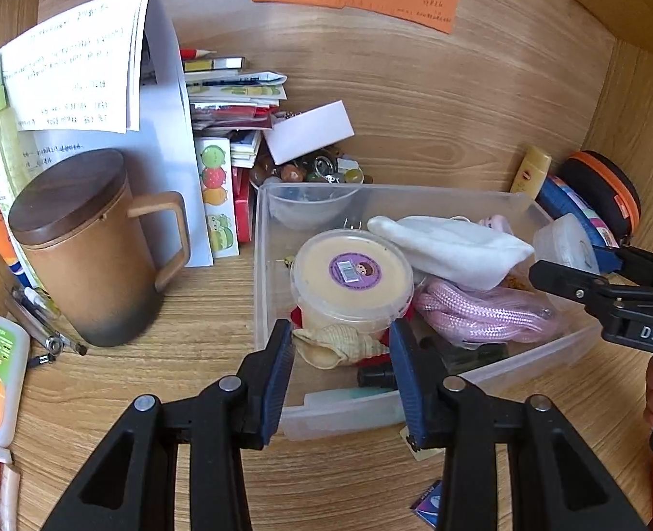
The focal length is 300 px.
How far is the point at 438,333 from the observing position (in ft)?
0.59

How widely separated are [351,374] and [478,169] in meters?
0.33

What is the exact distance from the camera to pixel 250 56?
0.23 meters

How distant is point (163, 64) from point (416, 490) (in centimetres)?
27.9

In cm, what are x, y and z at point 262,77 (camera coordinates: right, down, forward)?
(-5.2, -14.3, 19.2)

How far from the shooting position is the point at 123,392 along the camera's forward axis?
153 mm

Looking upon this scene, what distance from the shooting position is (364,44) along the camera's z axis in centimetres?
23.4

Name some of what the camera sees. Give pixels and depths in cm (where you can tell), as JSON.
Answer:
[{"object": "small clear bowl", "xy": [313, 209]}, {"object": "brown lidded mug", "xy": [84, 240]}, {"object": "beige seashell", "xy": [339, 349], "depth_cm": 14.6}, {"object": "white cloth", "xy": [455, 243], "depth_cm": 16.3}, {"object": "case", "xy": [564, 245], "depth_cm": 13.8}, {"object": "small blue packet", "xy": [428, 503]}]

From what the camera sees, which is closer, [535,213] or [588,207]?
[535,213]

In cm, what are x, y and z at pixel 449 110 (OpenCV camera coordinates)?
(14.5, -18.4, 29.6)

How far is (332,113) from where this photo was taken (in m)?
0.22

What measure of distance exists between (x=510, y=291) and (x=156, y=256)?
263mm

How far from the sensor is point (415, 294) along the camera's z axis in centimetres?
20.3

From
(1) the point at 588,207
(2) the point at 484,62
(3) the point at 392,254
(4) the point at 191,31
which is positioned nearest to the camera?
(3) the point at 392,254

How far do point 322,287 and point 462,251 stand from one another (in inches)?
3.34

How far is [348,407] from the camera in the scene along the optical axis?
0.10m

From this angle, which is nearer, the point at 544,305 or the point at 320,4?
the point at 544,305

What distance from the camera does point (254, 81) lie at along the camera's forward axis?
193mm
